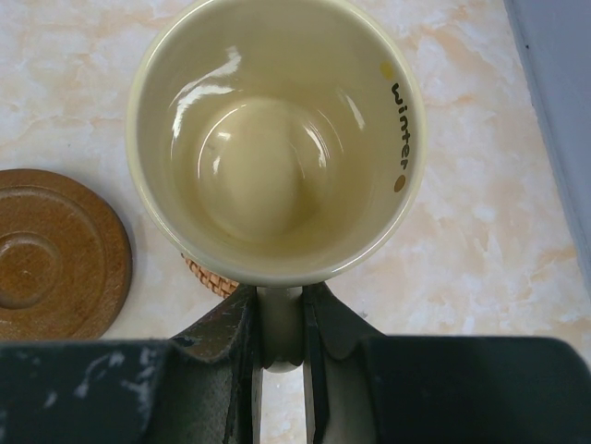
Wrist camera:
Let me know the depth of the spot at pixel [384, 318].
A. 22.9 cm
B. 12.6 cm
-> A
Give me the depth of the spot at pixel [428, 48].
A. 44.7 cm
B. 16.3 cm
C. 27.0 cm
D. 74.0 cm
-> C
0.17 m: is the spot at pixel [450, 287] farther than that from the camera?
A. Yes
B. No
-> A
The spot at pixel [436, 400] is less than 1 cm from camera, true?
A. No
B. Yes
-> A
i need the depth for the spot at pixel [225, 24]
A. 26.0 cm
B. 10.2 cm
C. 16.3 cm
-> B
